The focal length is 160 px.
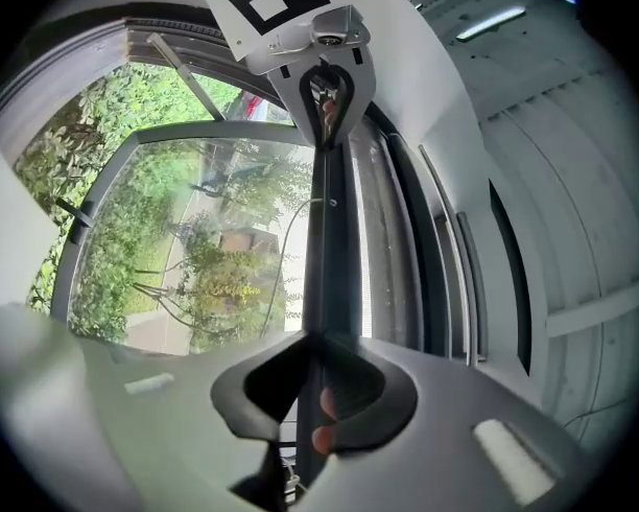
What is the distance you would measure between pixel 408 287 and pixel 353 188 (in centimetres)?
20.0

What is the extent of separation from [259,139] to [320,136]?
0.33m

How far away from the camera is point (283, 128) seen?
0.35 m

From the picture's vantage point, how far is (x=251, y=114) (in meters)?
0.32

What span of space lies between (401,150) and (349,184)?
34.1 centimetres

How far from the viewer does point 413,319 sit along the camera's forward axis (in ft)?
0.75

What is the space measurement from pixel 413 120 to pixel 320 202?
464 mm

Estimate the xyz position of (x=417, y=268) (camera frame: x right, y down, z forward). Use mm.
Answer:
(170, 21, 251)

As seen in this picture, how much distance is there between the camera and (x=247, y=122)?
0.33 meters

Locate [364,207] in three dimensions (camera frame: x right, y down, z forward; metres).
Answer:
(0.108, -0.115, 0.359)

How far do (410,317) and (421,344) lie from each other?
0.156 feet

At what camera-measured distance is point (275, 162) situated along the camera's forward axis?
34.1 cm

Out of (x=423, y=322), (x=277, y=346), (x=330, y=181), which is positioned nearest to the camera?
(x=277, y=346)

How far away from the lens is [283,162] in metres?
0.34

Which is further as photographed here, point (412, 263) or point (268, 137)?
point (268, 137)

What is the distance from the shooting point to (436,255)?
0.820ft

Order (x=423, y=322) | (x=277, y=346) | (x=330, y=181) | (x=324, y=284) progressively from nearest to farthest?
(x=277, y=346) < (x=324, y=284) < (x=330, y=181) < (x=423, y=322)

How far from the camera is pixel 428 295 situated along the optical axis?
232mm

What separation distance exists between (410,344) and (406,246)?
17.0 centimetres

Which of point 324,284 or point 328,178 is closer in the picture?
point 324,284

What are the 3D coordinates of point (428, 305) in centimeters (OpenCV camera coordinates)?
(18.0, 8.2, 22.6)

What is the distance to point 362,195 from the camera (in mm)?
370

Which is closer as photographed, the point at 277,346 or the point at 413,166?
the point at 277,346
